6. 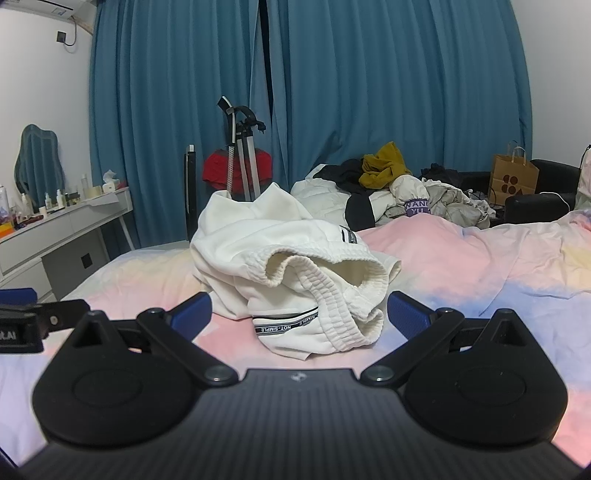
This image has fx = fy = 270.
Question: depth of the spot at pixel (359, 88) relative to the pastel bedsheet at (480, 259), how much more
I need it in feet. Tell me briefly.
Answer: 3.2 ft farther.

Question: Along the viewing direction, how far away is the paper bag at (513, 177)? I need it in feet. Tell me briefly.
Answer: It's 4.1 ft away.

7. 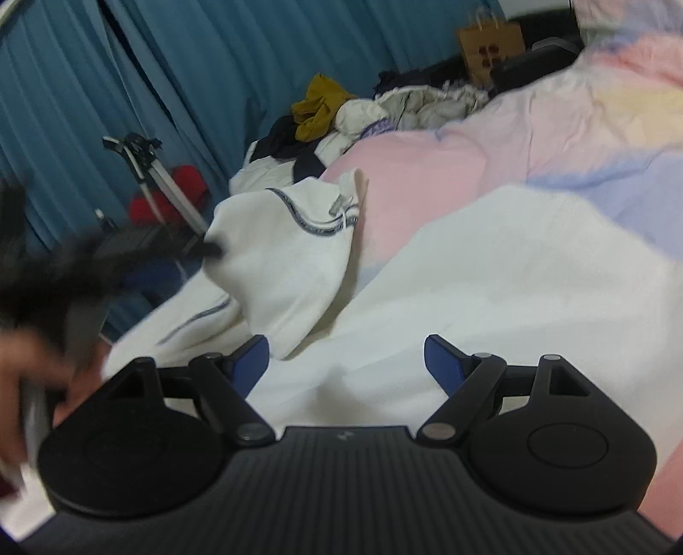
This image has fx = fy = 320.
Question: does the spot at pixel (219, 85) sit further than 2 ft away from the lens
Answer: Yes.

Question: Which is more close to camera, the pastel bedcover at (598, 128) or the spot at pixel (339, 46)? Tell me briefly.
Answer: The closer one is the pastel bedcover at (598, 128).

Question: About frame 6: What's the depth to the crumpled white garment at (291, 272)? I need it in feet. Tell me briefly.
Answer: The crumpled white garment at (291, 272) sits about 1.3 ft away.

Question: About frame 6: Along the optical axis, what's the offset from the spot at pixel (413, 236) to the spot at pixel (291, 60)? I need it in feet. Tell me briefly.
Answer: 2.8 ft more distance.

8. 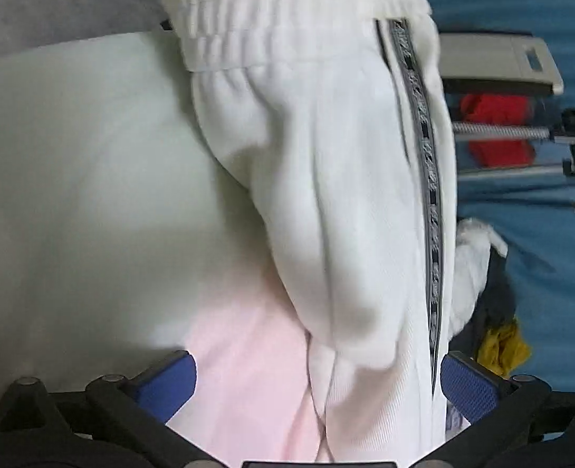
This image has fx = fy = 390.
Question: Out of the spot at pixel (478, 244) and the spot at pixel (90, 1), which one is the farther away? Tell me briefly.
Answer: The spot at pixel (478, 244), by depth.

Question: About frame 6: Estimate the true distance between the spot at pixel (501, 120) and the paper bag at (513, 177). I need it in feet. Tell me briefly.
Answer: Around 1.6 ft.

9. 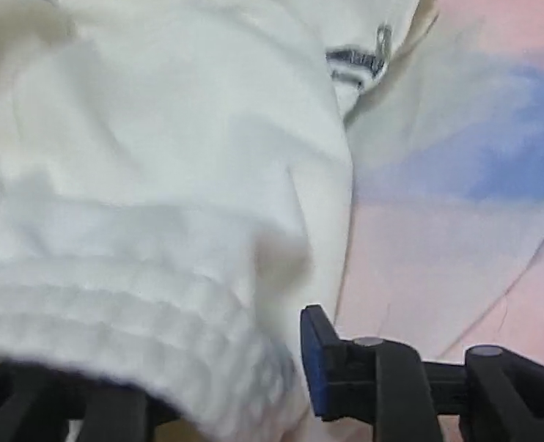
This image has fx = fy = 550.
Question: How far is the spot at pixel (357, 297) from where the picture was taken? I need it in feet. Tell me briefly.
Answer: The camera is 0.7 ft from the spot at pixel (357, 297).

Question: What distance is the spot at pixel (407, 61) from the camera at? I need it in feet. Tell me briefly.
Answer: The depth is 1.1 ft.

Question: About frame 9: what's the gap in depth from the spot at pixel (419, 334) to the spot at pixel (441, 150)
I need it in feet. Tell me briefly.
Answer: I'd say 0.3 ft.

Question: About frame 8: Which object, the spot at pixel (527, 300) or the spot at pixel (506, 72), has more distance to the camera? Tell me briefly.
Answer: The farther one is the spot at pixel (527, 300).

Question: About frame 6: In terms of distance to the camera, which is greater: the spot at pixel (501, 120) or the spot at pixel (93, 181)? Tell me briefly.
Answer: Looks like the spot at pixel (93, 181).

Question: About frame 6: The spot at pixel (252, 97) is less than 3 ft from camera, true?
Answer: No.

